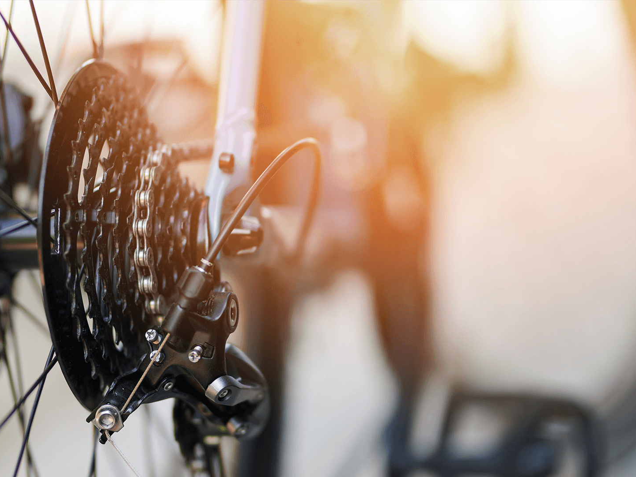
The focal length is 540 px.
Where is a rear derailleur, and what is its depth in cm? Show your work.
Location: (194, 373)
Endpoints: (189, 465), (209, 263)
Size in the image = sqrt((209 - 189)^2 + (465 - 263)^2) = 203 px
Real size: about 8.1 cm
Distance from the camera = focal length * real size / size in the image = 540 * 8.1 / 203 = 21.5 cm
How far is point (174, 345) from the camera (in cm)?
20.9
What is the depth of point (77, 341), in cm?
20.5
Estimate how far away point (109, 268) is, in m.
0.22
